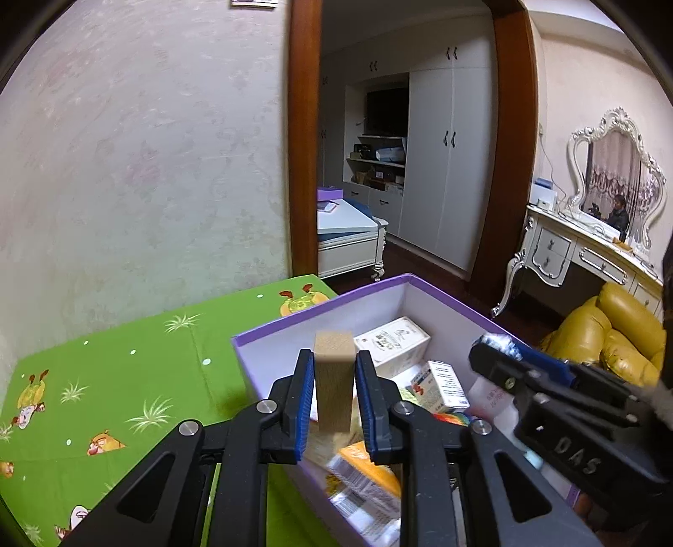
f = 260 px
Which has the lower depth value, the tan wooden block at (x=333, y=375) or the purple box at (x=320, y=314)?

The tan wooden block.

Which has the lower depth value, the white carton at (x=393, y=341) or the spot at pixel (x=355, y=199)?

The white carton at (x=393, y=341).

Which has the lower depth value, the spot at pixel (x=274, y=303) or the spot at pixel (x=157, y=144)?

The spot at pixel (x=157, y=144).

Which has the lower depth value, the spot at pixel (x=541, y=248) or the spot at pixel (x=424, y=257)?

The spot at pixel (x=541, y=248).

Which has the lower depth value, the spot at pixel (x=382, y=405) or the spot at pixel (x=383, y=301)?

The spot at pixel (x=382, y=405).

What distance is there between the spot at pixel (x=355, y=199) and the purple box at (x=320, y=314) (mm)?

Approx. 2727 mm.

